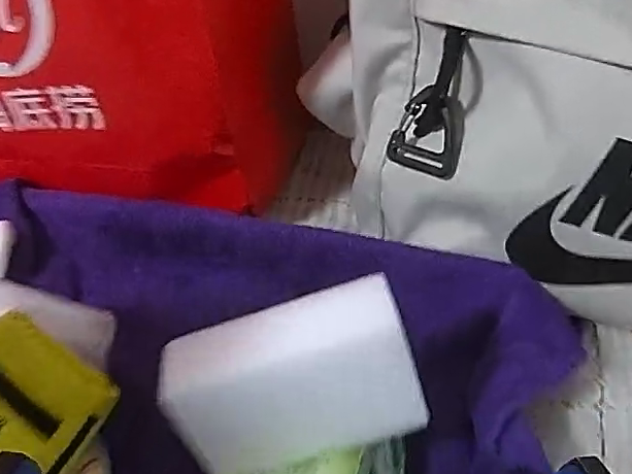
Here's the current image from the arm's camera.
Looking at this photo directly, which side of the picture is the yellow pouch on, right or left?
left
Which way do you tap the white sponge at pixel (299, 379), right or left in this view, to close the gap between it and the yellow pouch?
left
